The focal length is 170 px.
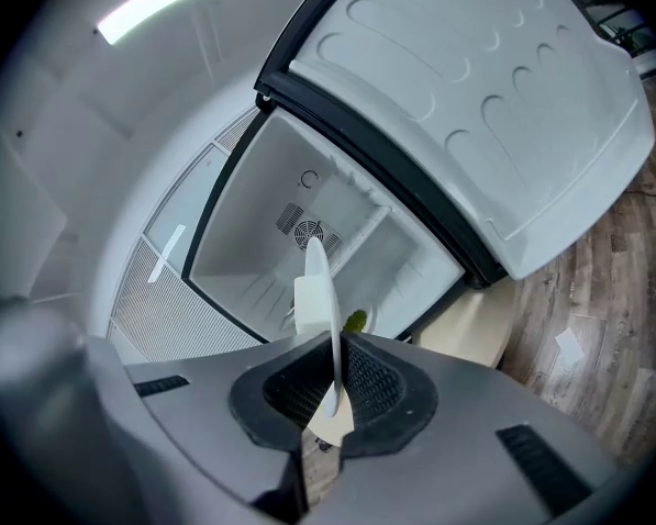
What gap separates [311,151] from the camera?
27.2 centimetres

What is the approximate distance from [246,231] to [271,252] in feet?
0.348

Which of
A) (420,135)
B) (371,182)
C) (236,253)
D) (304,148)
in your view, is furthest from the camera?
(236,253)

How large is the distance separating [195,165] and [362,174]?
181.2 centimetres

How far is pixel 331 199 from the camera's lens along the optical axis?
1.382 ft

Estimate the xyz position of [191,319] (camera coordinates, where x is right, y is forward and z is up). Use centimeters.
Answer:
(-114.4, 116.1, -48.7)

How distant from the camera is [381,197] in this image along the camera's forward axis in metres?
0.241

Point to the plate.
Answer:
[328,304]

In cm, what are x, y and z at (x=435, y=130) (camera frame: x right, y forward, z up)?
(11.3, 12.4, 13.9)

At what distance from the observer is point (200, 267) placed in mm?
312

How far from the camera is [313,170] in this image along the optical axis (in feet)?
1.302

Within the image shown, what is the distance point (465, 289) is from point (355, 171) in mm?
299

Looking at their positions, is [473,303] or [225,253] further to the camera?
[225,253]

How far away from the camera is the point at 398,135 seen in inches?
5.44

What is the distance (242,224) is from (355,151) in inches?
12.15

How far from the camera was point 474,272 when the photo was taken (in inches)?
8.19

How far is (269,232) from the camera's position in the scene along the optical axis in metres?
0.471

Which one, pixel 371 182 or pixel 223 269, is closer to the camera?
pixel 371 182
